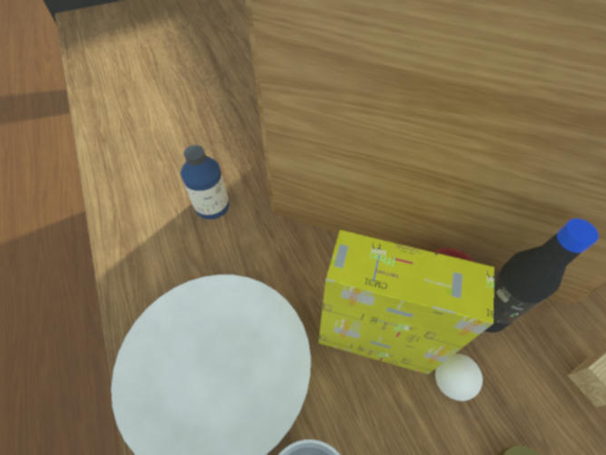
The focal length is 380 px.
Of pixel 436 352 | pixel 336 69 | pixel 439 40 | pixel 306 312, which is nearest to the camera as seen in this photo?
pixel 439 40

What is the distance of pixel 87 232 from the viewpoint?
4.976 ft

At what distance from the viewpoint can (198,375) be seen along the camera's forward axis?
51.5 centimetres

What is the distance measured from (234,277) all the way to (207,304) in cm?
5.5

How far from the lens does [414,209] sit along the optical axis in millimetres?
522

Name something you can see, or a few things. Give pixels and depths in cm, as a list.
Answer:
- bottle (537, 273): 41.7 cm
- box (403, 302): 35.4 cm
- plate (212, 370): 51.8 cm
- ball (459, 377): 46.2 cm

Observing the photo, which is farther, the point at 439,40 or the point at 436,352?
the point at 436,352

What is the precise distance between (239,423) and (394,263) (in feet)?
0.966

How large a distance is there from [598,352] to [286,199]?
1.669ft

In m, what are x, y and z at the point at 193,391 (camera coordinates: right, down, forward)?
(-0.144, 0.216, 0.504)

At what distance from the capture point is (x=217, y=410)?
49.1 centimetres

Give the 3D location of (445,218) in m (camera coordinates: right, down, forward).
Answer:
(0.196, -0.013, 0.512)

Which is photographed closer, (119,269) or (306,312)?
(306,312)

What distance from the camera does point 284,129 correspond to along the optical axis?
487mm

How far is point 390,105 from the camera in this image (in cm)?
40.0

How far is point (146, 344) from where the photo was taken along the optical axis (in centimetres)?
52.8

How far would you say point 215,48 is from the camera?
3.049 ft

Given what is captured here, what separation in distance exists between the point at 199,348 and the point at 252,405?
10.9 centimetres
